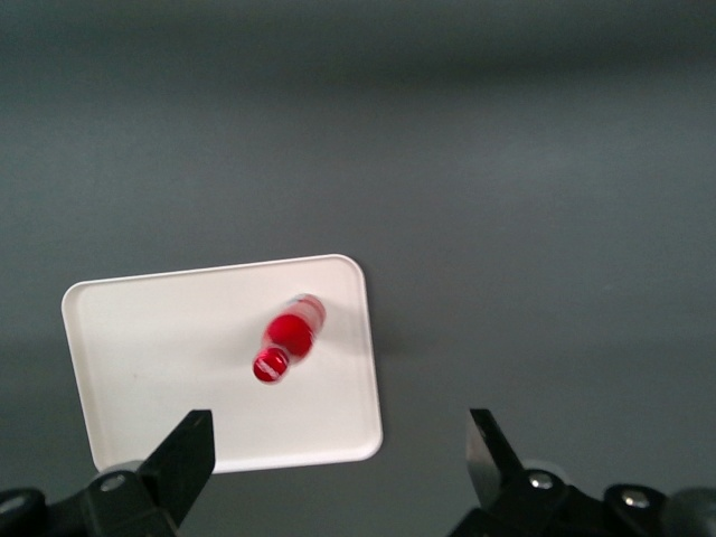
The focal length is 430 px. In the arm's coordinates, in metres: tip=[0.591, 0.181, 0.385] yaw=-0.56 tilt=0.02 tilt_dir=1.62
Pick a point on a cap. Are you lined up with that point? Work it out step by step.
Cap: at (272, 360)
Spot straight below the gripper: (360, 278)
Gap right in the image ≈ -0.069 m
Gap up in the image ≈ -0.041 m
Image right, in the arm's axes = (cos(yaw), sin(yaw)) = (cos(-0.56), sin(-0.56)) = (0.847, -0.531)
Image up, in the arm's axes = (-sin(yaw), cos(yaw)) = (0.531, 0.847)
Move = gap right × image right + gap up × image up = -0.069 × (0.847, -0.531) + (-0.041) × (0.531, 0.847) = (-0.080, 0.002) m
New position = tip + move = (0.591, 0.181) + (-0.080, 0.002) = (0.511, 0.183) m
Distance to move = √((-0.080)² + 0.002²) = 0.080 m
Lined up (within 0.02 m)? 0.080 ≥ 0.02, so no
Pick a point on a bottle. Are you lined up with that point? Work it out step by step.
Bottle: at (289, 335)
Spot straight below the gripper: (360, 278)
Gap right in the image ≈ -0.064 m
Gap up in the image ≈ -0.033 m
Image right, in the arm's axes = (cos(yaw), sin(yaw)) = (cos(-0.56), sin(-0.56)) = (0.847, -0.531)
Image up, in the arm's axes = (-sin(yaw), cos(yaw)) = (0.531, 0.847)
Move = gap right × image right + gap up × image up = -0.064 × (0.847, -0.531) + (-0.033) × (0.531, 0.847) = (-0.072, 0.006) m
New position = tip + move = (0.591, 0.181) + (-0.072, 0.006) = (0.519, 0.187) m
Distance to move = √((-0.072)² + 0.006²) = 0.072 m
Lined up (within 0.02 m)? 0.072 ≥ 0.02, so no
